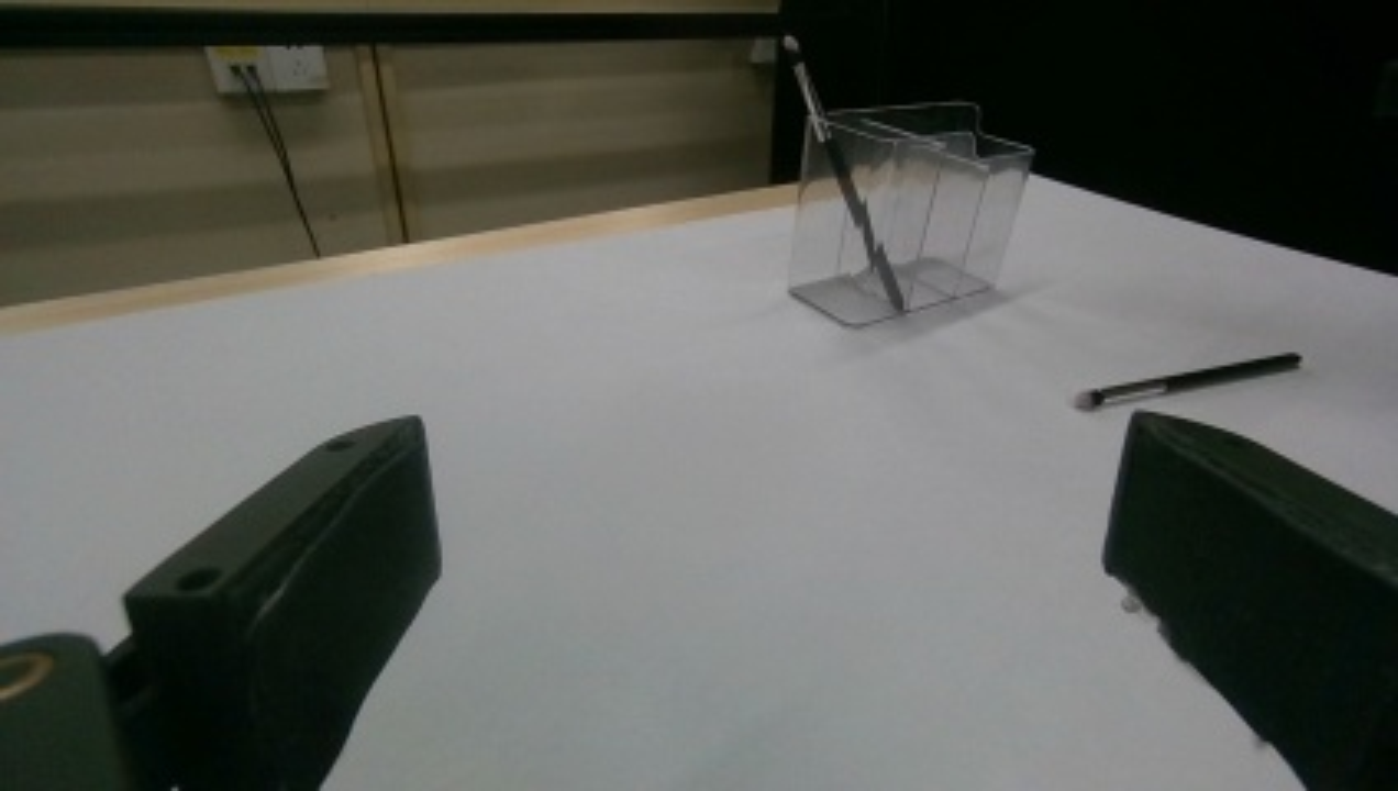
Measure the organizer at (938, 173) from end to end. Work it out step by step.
Actual span ≈ 12.4 cm
Edges: (898, 314), (923, 108)
Span in the image = √((923 - 898)² + (314 - 108)²) = 208 px
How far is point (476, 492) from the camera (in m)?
0.258
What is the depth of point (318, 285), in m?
0.393
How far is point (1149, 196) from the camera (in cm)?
101.2
